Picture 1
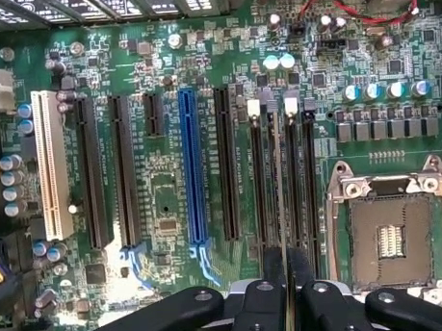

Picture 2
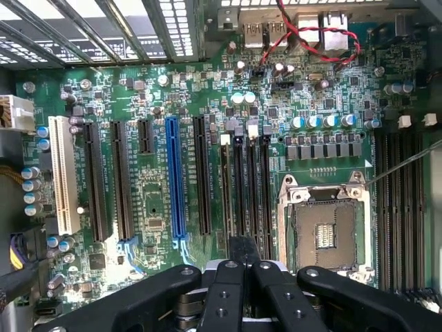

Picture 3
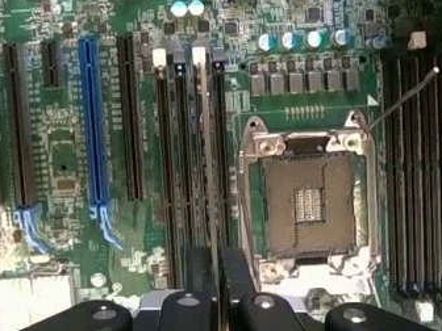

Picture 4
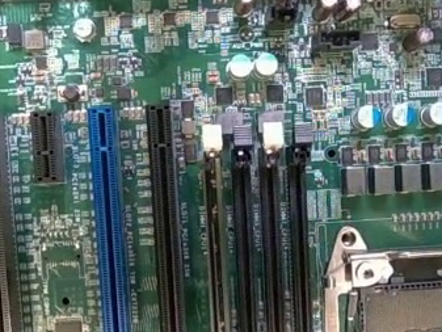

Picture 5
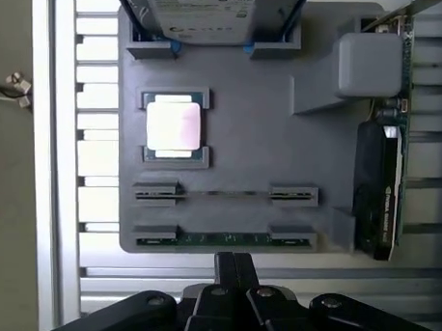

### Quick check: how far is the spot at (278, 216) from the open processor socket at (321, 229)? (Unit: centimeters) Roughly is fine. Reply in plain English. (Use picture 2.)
The real-world distance between the spot at (278, 216) and the open processor socket at (321, 229) is approximately 4 centimetres.

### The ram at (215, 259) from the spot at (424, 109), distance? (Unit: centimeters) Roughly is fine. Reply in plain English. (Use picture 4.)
The vector from the ram at (215, 259) to the spot at (424, 109) has a length of 10 centimetres.

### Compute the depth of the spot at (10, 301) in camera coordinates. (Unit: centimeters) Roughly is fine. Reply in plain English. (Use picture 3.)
The distance from the camera to the spot at (10, 301) is 29 centimetres.

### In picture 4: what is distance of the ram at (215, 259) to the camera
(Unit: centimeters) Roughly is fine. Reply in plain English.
Looking through the camera, the ram at (215, 259) is about 19 centimetres away.

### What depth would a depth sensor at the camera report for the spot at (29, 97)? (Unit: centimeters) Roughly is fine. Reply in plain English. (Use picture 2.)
The camera is separated from the spot at (29, 97) by 20 centimetres.

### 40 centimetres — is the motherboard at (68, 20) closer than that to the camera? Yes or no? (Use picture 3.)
Yes

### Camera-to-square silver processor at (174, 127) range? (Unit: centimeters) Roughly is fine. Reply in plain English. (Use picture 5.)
In camera coordinates, the square silver processor at (174, 127) has a depth of 30 centimetres.

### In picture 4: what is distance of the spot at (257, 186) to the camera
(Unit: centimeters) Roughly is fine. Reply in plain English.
The estimated depth of the spot at (257, 186) from the camera is 19 centimetres.

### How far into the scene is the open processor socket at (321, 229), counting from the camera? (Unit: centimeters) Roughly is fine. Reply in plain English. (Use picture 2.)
From the look of it, the open processor socket at (321, 229) is 22 centimetres from the camera.

